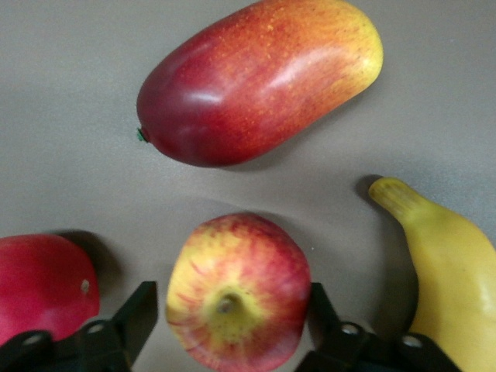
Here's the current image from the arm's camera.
To push the banana out of the shot without it ever being centred, should the camera turn left or right?
=> left
In 'from the camera, the banana is on the ___ of the apple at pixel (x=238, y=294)', which option is incorrect, left or right?
=> left
